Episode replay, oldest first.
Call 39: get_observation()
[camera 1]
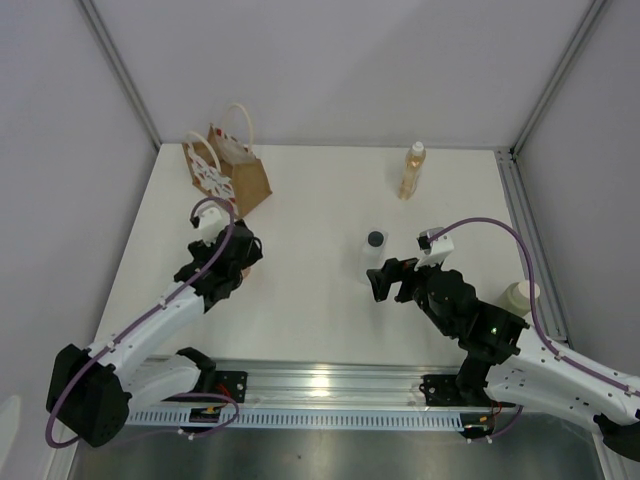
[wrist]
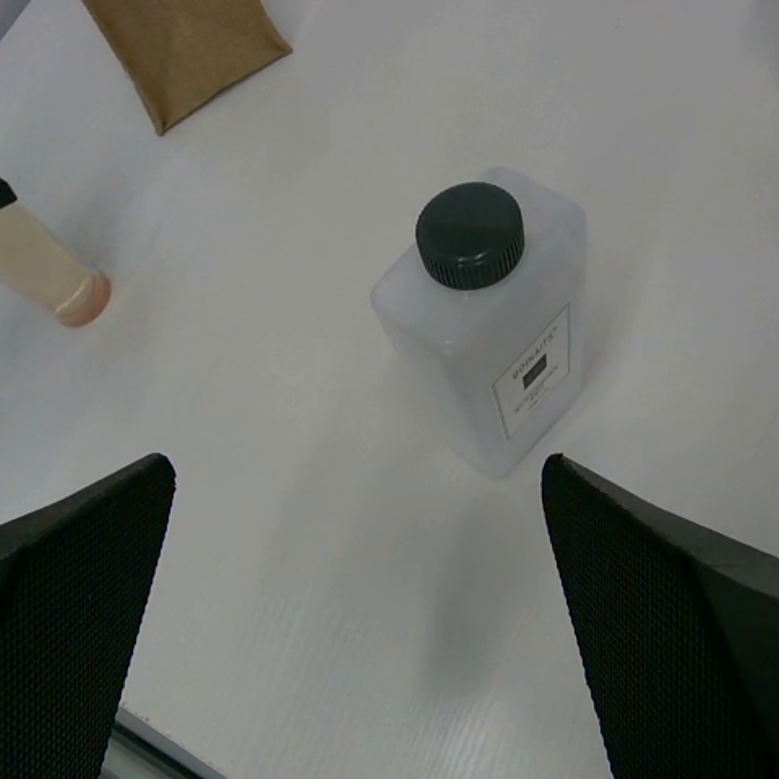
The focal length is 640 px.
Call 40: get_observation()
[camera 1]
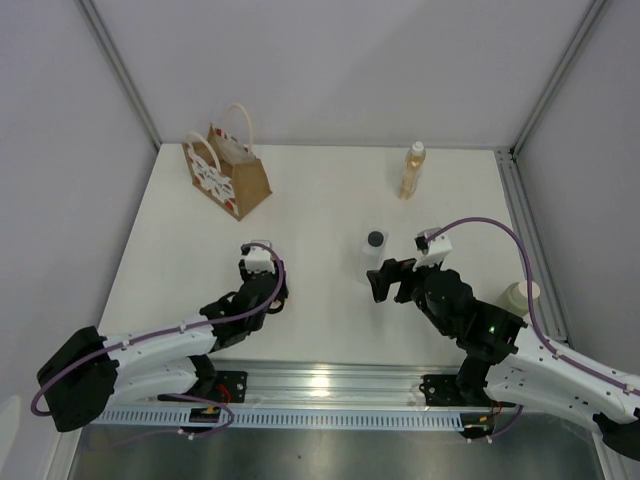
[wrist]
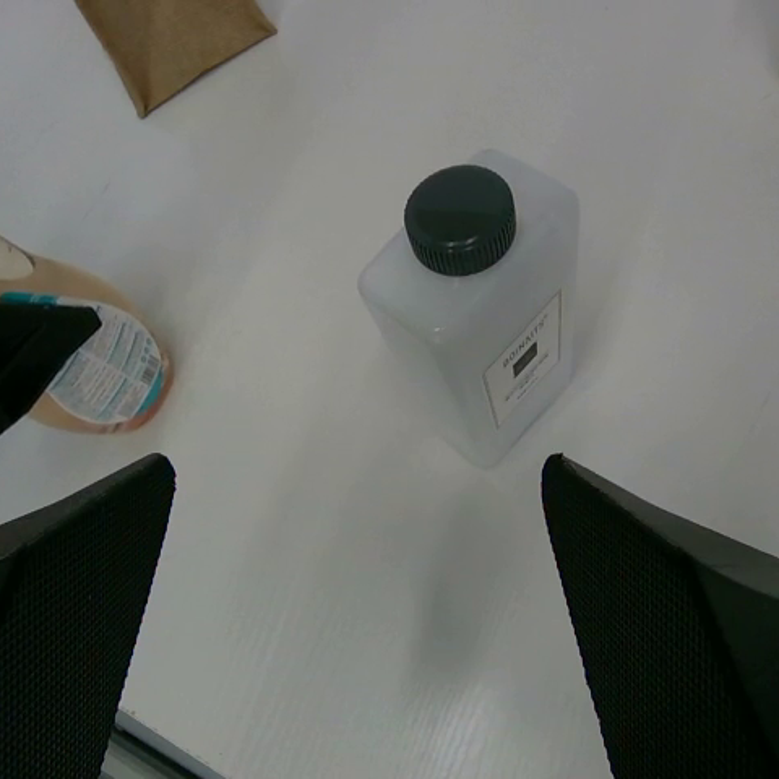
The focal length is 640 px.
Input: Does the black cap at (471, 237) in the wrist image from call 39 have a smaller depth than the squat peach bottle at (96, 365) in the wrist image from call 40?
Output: yep
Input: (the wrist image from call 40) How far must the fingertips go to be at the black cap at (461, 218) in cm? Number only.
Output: 9.4
